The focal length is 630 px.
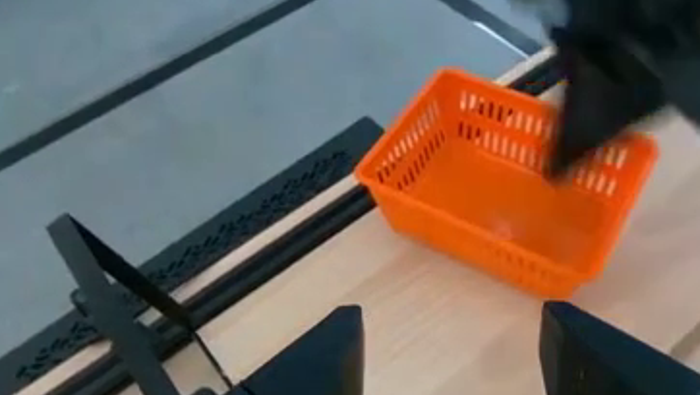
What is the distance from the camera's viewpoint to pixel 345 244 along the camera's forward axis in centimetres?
42.7

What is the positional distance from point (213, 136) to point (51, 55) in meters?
0.728

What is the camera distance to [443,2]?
206.2cm

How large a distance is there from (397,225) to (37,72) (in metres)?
1.991

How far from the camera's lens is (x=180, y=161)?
69.08 inches

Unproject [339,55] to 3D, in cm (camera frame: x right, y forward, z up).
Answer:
(-2.9, 195.7, 43.6)

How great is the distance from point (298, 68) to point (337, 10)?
0.300 m

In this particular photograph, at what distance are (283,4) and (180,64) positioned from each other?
408mm

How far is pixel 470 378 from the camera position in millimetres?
356

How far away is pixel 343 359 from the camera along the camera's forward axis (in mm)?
83

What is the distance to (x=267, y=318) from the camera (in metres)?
0.399

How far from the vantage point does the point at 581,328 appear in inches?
3.56

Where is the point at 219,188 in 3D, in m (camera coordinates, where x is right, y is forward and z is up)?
(-0.340, 1.676, 0.021)

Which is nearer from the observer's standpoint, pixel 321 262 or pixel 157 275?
pixel 321 262

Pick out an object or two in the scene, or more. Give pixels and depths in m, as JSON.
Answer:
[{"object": "red-orange basket", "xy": [503, 186], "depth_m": 0.435}]

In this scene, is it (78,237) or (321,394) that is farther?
(78,237)

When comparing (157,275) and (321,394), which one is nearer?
(321,394)

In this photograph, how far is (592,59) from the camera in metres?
0.280
